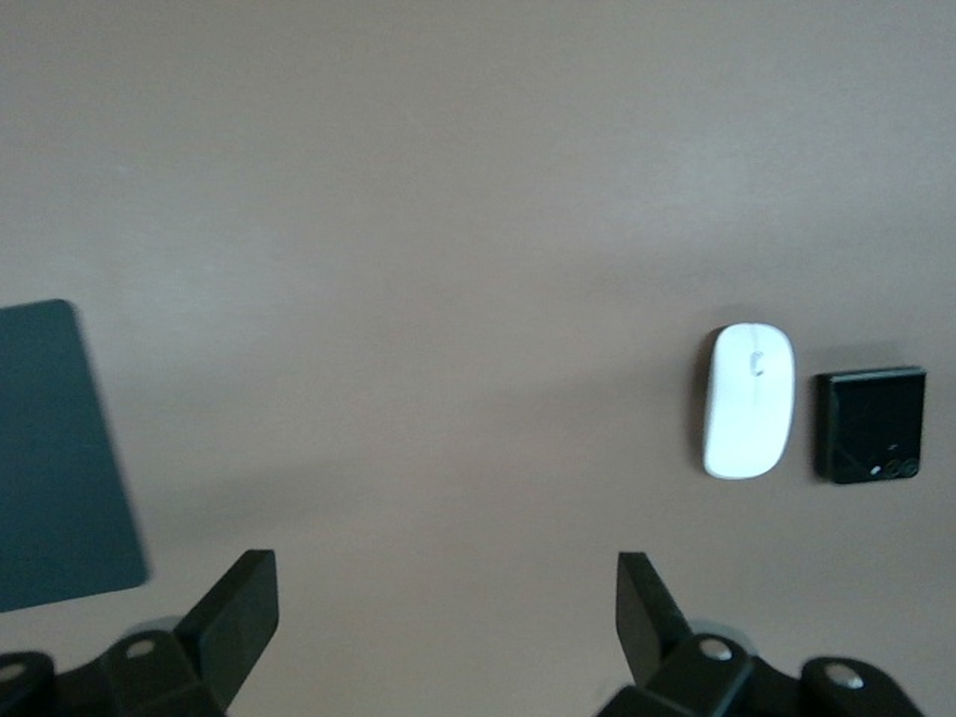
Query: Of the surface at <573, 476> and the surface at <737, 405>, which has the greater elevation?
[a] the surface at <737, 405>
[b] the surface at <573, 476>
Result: a
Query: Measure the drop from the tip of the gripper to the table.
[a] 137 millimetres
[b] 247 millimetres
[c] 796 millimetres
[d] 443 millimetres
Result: b
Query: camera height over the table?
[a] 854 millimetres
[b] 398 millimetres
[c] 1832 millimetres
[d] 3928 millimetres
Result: b
